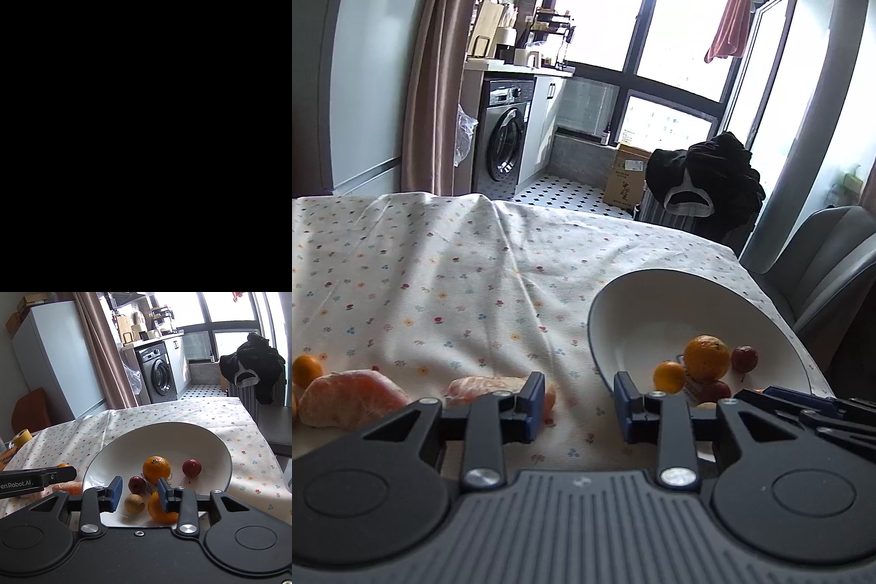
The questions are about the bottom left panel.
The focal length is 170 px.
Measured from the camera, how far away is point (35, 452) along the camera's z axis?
0.439 m

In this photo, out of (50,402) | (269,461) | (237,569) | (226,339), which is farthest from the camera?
(226,339)

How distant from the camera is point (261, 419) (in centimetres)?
78.8

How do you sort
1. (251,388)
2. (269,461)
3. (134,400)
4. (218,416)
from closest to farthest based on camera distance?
1. (269,461)
2. (218,416)
3. (251,388)
4. (134,400)

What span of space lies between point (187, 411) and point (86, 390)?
921 millimetres

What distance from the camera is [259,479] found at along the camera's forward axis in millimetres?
188

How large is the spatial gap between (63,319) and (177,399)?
1701mm

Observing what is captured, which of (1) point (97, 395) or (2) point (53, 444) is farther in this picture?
(1) point (97, 395)

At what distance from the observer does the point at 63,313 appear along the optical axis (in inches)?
32.15

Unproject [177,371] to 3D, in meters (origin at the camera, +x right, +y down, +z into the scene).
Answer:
(0.442, -0.928, 2.170)

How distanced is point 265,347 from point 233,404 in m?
0.772

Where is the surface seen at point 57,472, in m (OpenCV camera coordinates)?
(-0.089, 0.035, 0.151)

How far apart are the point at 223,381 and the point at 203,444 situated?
2.236 metres

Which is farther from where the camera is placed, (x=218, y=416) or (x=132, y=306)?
(x=132, y=306)

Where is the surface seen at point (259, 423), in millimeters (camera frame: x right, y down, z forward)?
(626, -81, 763)

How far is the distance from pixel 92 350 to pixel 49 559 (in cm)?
129.5

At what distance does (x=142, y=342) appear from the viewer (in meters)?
1.498

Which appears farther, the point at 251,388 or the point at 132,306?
the point at 132,306

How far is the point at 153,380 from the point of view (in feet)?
5.610

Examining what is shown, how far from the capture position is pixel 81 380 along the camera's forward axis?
1065 mm

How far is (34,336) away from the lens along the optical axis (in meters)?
0.756

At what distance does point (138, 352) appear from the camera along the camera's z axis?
1.488 metres

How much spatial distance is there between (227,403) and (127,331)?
5.023 ft
